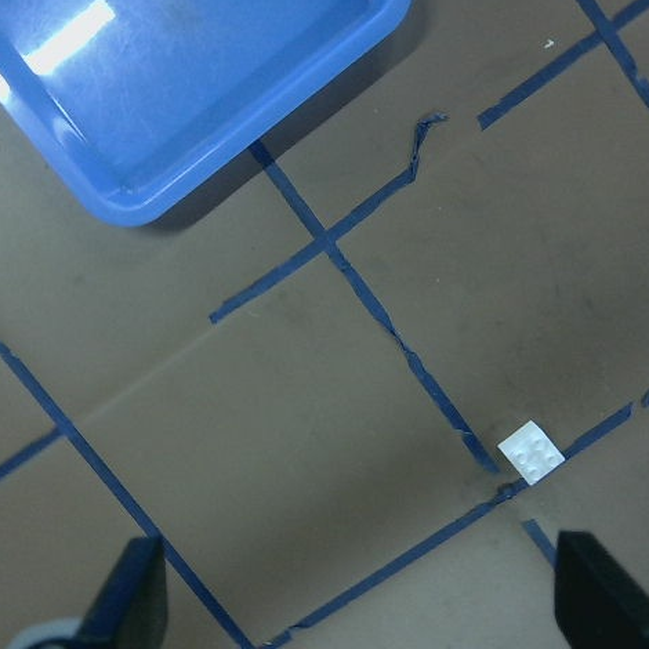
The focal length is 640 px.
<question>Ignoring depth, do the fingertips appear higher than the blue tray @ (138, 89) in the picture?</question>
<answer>no</answer>
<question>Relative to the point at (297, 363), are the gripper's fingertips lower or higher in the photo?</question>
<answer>lower</answer>
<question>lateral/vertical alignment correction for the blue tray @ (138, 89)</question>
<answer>13.2 cm to the left and 18.4 cm up</answer>
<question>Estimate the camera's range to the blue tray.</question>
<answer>roughly 44.7 cm</answer>
